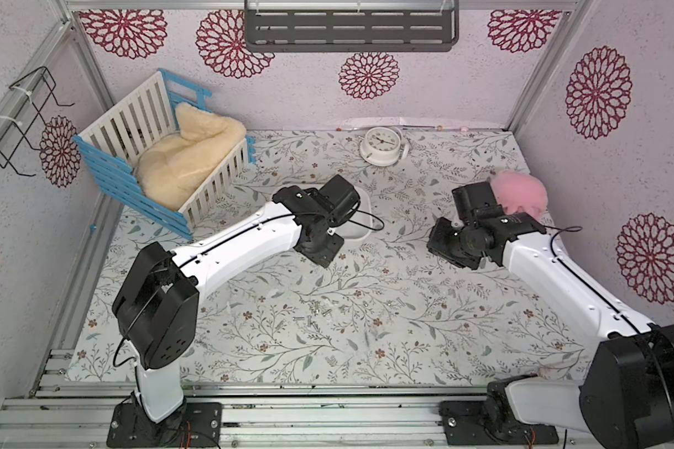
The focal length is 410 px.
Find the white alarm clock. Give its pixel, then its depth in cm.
(382, 146), 115.0 cm
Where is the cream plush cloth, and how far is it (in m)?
(203, 137), 1.118 m
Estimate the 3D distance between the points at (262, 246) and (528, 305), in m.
0.69
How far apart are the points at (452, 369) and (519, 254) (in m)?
0.38
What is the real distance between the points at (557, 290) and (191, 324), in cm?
44.9
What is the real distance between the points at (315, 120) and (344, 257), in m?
0.46
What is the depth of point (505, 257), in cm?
59.4
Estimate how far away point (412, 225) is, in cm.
103.4
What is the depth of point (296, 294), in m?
0.92
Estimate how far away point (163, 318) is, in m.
0.46
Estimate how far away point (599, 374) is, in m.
0.44
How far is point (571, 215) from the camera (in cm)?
103.1
